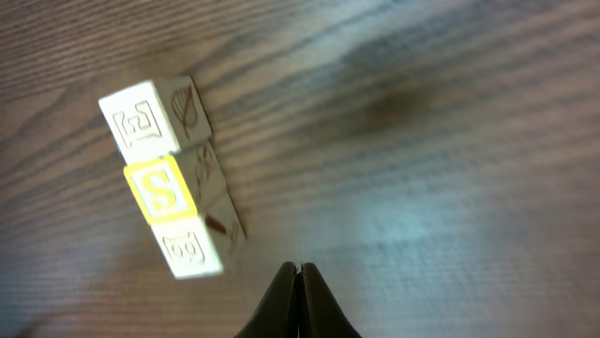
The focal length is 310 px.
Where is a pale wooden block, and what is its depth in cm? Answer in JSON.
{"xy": [153, 112], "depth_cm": 12.3}
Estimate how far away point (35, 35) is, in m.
0.160
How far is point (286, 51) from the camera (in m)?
0.133
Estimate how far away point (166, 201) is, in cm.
13.7
